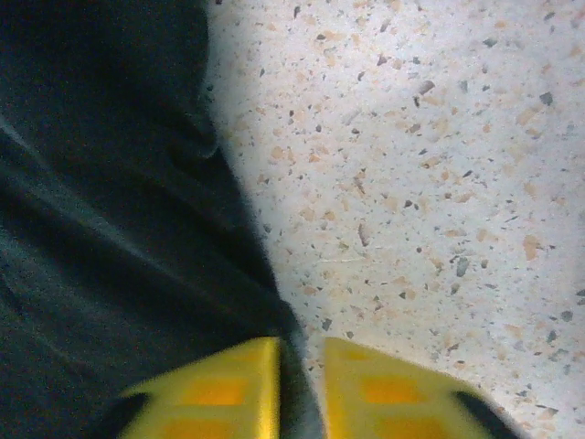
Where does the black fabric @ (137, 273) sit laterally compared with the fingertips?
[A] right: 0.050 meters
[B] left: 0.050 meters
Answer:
B
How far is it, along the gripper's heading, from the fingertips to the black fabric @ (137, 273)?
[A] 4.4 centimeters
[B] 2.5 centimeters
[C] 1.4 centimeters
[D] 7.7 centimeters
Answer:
B
